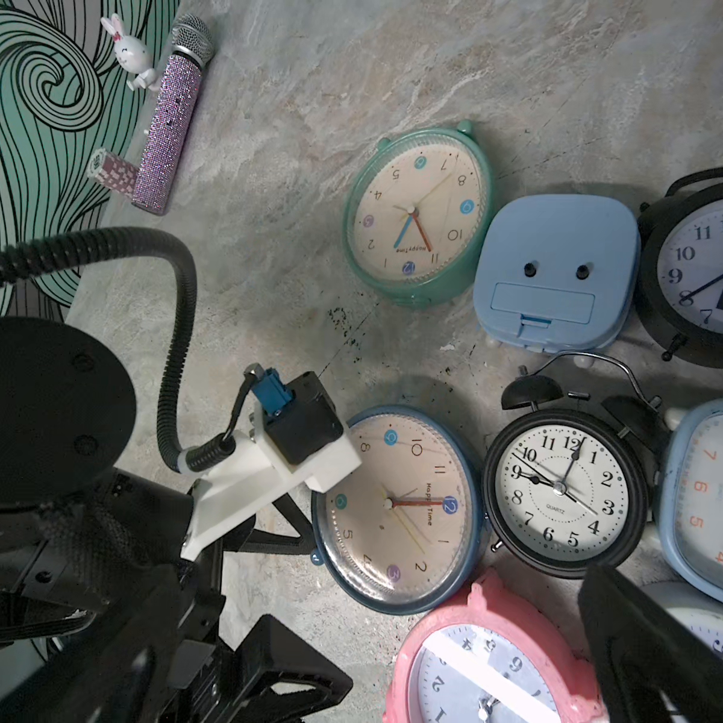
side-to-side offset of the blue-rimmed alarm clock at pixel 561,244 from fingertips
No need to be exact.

right: 4 in

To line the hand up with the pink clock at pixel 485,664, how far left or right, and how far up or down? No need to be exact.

right: 2 in, down: 6 in

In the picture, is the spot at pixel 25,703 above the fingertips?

no

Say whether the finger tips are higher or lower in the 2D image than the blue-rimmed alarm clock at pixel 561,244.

lower

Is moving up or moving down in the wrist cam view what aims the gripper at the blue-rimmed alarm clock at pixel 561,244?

up

